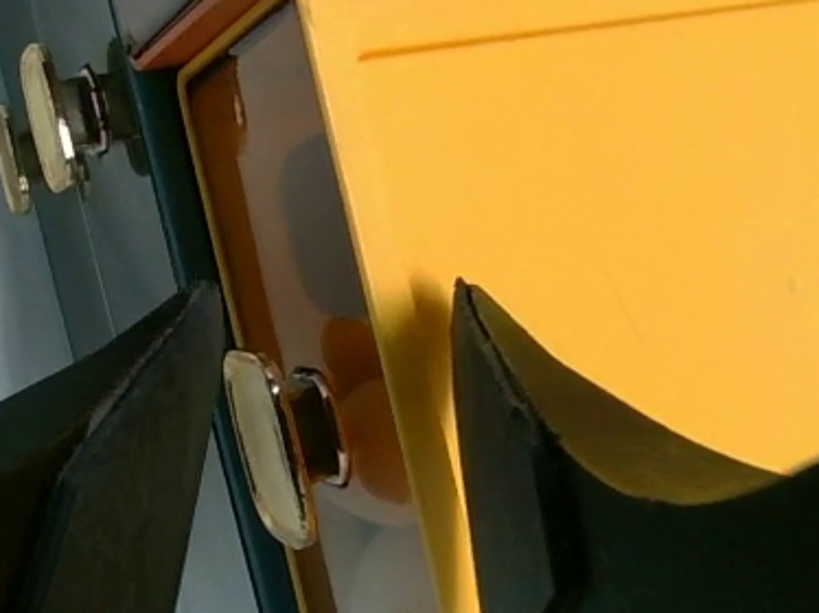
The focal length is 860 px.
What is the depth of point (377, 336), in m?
0.140
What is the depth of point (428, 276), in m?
0.146
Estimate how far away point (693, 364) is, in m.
0.176
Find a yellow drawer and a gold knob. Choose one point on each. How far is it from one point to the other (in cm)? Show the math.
Yellow drawer: pixel (736, 169), depth ≈ 19.0 cm
Gold knob: pixel (285, 414), depth ≈ 15.3 cm
Offset across the image ≈ 10.7 cm
Depth offset = 19.0 - 15.3 = 3.7 cm
Total distance = √(offset across the image² + depth offset²) = √(10.7² + 3.7²) = 11.3 cm
